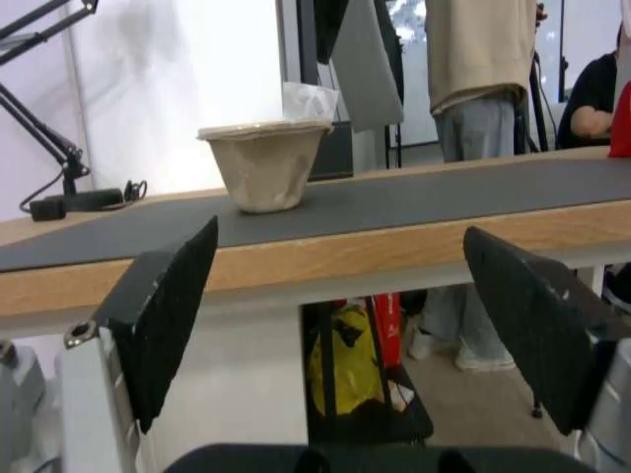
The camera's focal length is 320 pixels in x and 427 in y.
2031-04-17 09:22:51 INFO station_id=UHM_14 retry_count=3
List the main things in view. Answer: gripper fingers, table, beige container, black jointed arm, yellow bag, people
Quick sanity check: the spot at pixel (566, 382) more than 0.6 feet out from the camera? Yes or no? Answer: no
Need the farther of the beige bowl at (265, 165) and the spot at pixel (414, 345) from the camera. Answer: spot at pixel (414, 345)
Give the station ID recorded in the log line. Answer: UHM_14
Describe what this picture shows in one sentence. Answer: A gripper's two dark fingers frame a wood-edged table with a grey top and a beige container on it, with people standing and sitting behind.
Distance between the spot at pixel (414, 345) and the beige bowl at (265, 165) please
Report lengths in feet. Digits only. Answer: 4.9
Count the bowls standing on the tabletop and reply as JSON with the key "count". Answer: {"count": 1}
